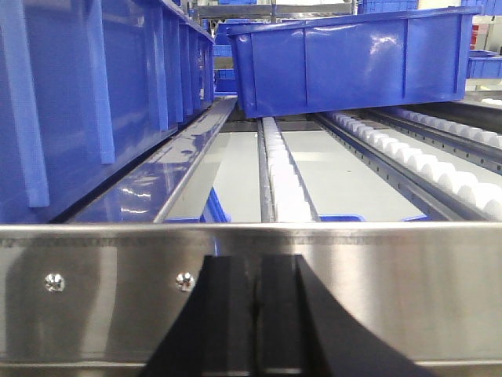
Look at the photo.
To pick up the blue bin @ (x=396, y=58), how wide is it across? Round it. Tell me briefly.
Around 17 cm, I'd say.
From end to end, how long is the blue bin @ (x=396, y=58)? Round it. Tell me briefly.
Somewhere around 43 cm.
